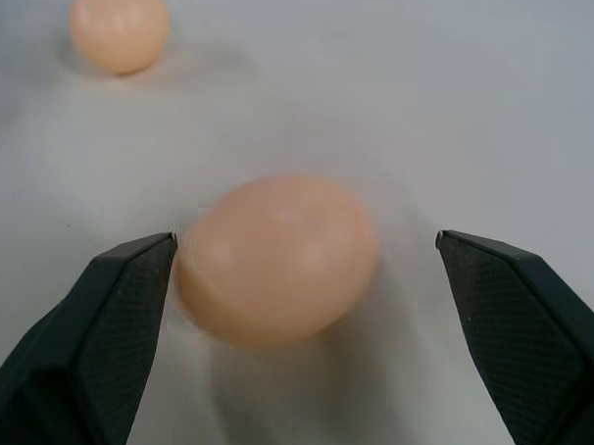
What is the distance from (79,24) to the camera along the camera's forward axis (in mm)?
148

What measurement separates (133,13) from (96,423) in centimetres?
15.1

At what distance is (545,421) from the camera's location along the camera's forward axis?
0.209ft

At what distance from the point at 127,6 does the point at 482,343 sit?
168 mm

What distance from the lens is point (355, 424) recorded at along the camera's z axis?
9.3cm

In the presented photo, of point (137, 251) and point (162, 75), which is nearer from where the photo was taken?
point (137, 251)

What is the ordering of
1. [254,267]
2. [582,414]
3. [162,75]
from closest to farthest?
1. [582,414]
2. [254,267]
3. [162,75]

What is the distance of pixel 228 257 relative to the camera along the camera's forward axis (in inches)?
3.46

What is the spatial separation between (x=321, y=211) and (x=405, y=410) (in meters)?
0.053

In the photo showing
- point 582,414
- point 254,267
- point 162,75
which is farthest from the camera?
point 162,75

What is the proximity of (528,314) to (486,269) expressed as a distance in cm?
1.5

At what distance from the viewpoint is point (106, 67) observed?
16.0cm

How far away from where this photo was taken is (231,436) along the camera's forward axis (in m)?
0.091

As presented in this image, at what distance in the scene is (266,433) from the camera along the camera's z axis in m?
0.092

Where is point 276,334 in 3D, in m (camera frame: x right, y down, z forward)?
(-0.005, 0.027, 0.093)

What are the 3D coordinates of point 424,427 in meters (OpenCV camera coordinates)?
(0.031, 0.050, 0.093)

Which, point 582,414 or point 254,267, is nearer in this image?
point 582,414

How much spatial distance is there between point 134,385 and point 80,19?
0.144 metres

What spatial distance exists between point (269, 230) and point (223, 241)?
0.035 ft

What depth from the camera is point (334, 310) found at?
96 mm

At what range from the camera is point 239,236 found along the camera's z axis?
0.089 meters

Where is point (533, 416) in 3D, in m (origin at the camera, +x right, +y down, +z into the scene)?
(0.040, 0.033, 0.066)

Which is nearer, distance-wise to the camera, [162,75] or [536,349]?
[536,349]
